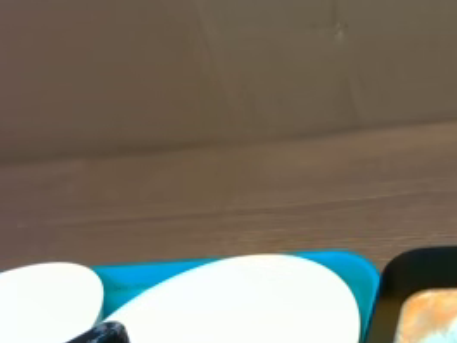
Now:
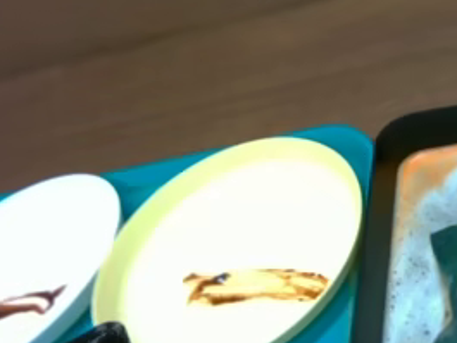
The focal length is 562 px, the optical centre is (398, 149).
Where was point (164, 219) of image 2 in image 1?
[145, 323]
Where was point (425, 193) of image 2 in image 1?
[427, 335]
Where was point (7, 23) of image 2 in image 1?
[45, 110]
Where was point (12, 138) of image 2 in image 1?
[14, 219]
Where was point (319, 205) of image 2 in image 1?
[312, 333]
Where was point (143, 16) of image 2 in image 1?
[175, 123]
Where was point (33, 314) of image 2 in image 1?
out of view
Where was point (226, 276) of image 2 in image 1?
out of view
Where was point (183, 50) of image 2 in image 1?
[205, 160]
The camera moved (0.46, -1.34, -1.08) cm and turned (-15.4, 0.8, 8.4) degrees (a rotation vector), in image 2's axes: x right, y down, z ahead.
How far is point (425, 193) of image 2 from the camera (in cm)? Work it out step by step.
Match in image 1: (427, 335)
Lens distortion: small
Without the rotation = (427, 335) rotated by (15.4, -0.8, -8.4) degrees = (433, 173)
Disparity in y = 173 - 193 = -20 px
Pixels from centre = 173 - 149 = 24 px
Depth = (focal length * move down - pixels from centre * move ahead) / disparity = (562 * (-1.34) - 24 * (-1.08)) / (-20) = (-753.08 - (-25.92)) / (-20) = -727.16 / (-20) = 36.4 cm
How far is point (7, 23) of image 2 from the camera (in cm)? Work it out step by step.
Match in image 1: (45, 110)
Lens distortion: too large to triangulate
Depth by eye ≈ 68.2 cm
